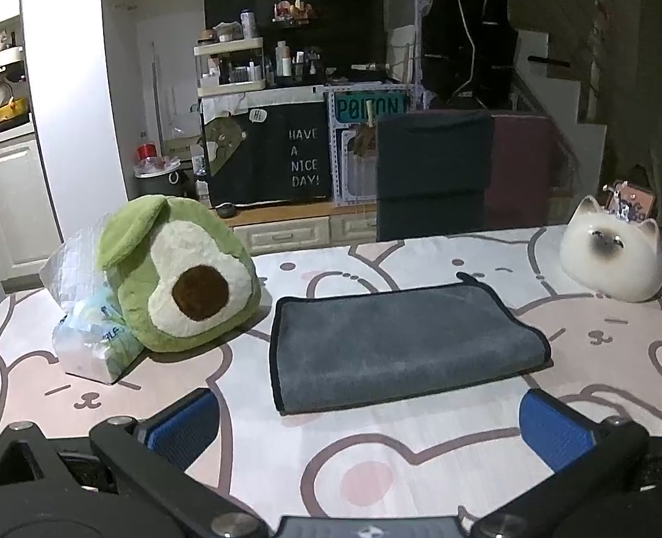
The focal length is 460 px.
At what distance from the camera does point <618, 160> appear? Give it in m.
2.716 m

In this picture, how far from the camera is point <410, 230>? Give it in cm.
143.1 cm

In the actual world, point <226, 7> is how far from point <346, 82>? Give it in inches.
31.0 in

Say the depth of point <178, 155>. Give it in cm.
237.9 cm

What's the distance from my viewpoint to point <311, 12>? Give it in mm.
1916 mm

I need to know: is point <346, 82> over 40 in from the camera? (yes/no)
yes

